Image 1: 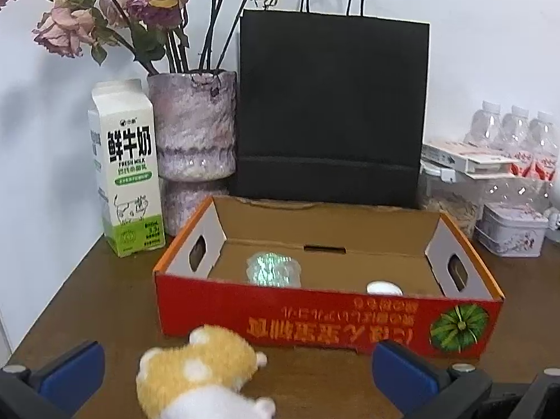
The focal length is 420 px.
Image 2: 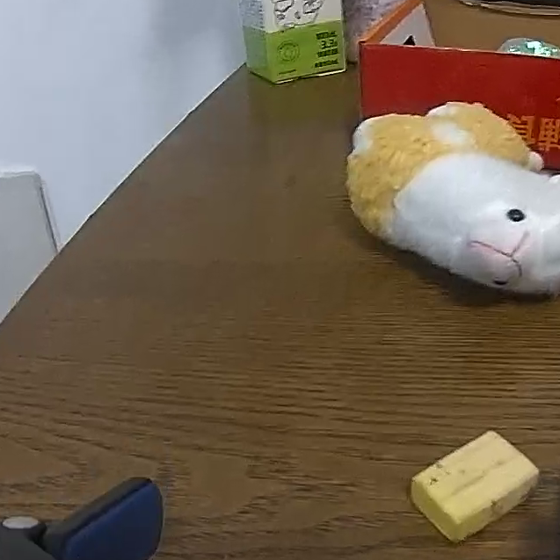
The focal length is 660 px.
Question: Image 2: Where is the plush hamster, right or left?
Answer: Right.

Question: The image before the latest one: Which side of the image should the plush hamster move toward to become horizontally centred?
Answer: Right.

